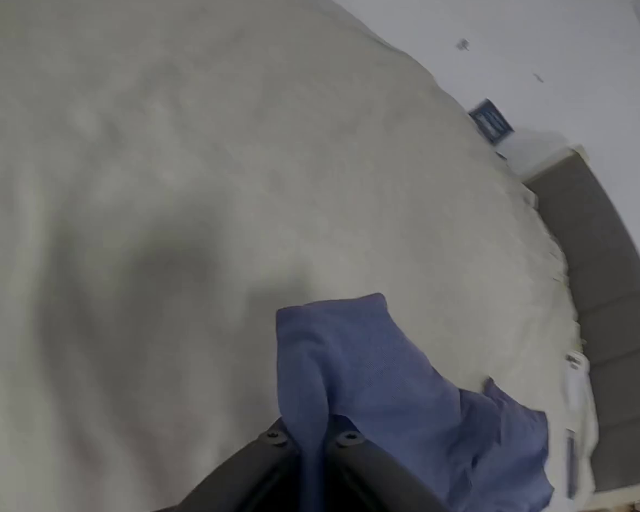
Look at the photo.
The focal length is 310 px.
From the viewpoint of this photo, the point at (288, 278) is 0.209 m away.
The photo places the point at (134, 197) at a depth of 0.162 m.
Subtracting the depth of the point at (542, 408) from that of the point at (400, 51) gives 0.453 m.
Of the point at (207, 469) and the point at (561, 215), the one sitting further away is the point at (561, 215).
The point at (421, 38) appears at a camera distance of 0.849 m.
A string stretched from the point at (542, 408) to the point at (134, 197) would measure 0.618 m.
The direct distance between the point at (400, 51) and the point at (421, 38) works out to 0.105 m.
